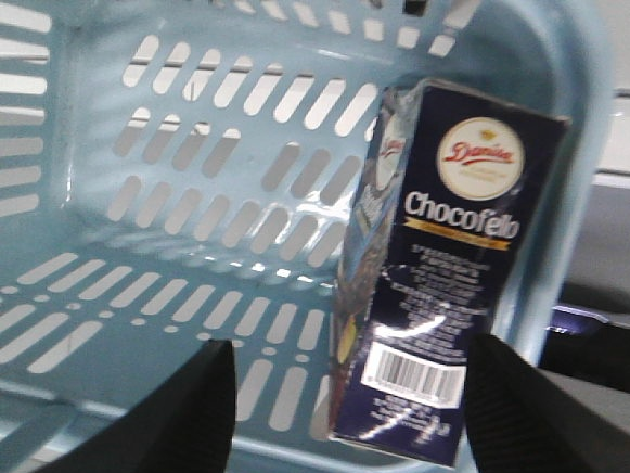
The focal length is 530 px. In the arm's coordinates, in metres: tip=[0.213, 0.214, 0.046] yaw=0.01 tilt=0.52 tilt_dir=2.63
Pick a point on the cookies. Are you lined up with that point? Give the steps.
Cookies: at (445, 272)
Where the gripper would land: (430, 314)
Gap right in the picture: about 0.004 m
Gap up in the picture: about 0.015 m
Picture right, in the arm's axes = (cos(yaw), sin(yaw)) = (cos(0.01), sin(0.01)) = (1.000, 0.010)
Picture up, in the arm's axes = (-sin(yaw), cos(yaw)) = (-0.010, 1.000)
Move = gap right * picture right + gap up * picture up = 0.004 * (1.000, 0.010) + 0.015 * (-0.010, 1.000) = (0.004, 0.015) m
New position = tip + move = (0.213, 0.214) + (0.004, 0.015) = (0.217, 0.229) m
Length of the move = sqrt(0.004^2 + 0.015^2) = 0.016 m
Lined up (within 0.02 m)? 0.016 < 0.02, so yes
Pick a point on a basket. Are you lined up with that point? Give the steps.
Basket: at (582, 130)
Where the gripper would land: (430, 314)
Gap right in the picture: about 0.042 m
Gap up in the picture: about 0.061 m
Picture right, in the arm's axes = (cos(yaw), sin(yaw)) = (cos(0.01), sin(0.01)) = (1.000, 0.010)
Picture up, in the arm's axes = (-sin(yaw), cos(yaw)) = (-0.010, 1.000)
Move = gap right * picture right + gap up * picture up = 0.042 * (1.000, 0.010) + 0.061 * (-0.010, 1.000) = (0.041, 0.061) m
New position = tip + move = (0.213, 0.214) + (0.041, 0.061) = (0.254, 0.275) m
Length of the move = sqrt(0.041^2 + 0.061^2) = 0.073 m
Lined up (within 0.02 m)? 0.073 >= 0.02, so no
